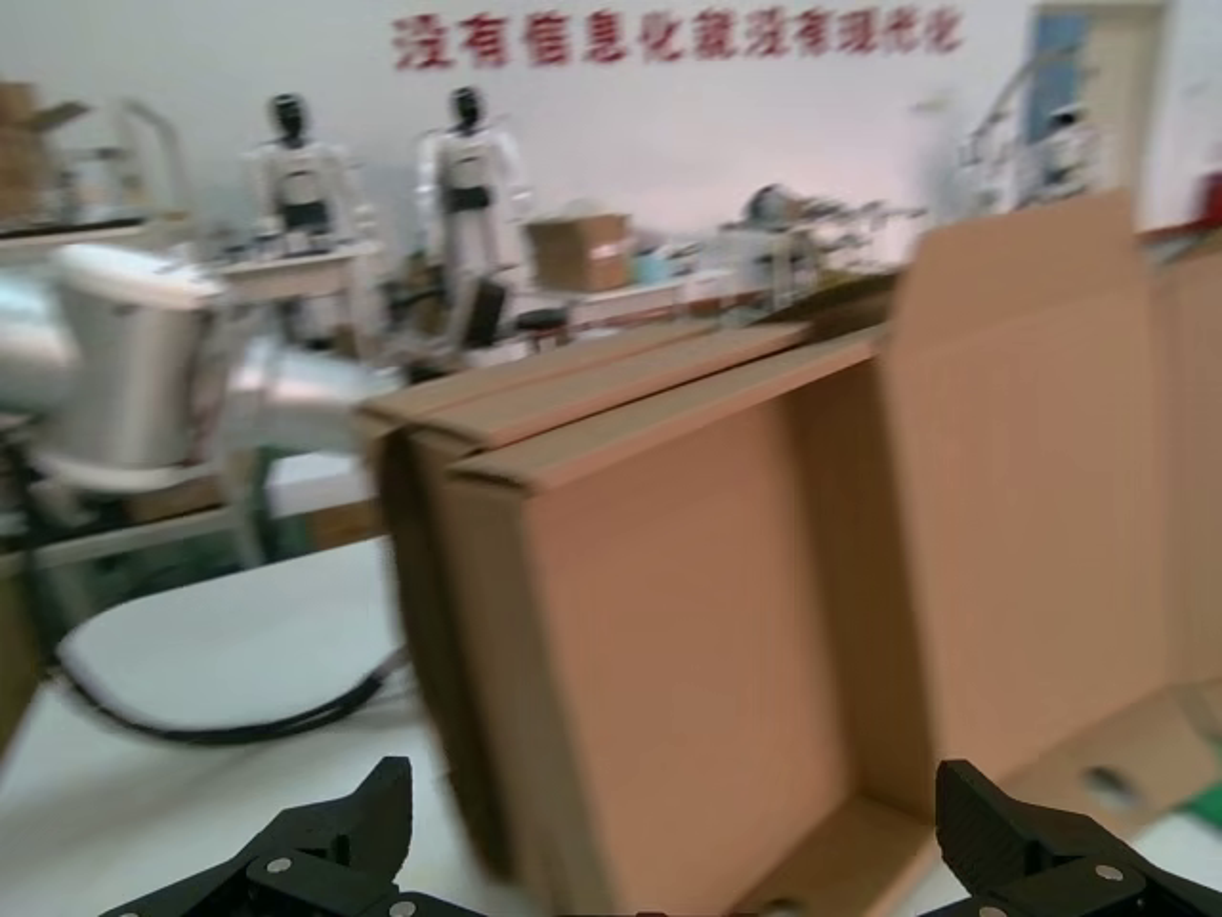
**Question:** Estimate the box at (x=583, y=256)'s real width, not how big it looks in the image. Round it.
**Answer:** 0.3 metres

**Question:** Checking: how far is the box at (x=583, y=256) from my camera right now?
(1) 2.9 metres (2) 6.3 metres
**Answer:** 1

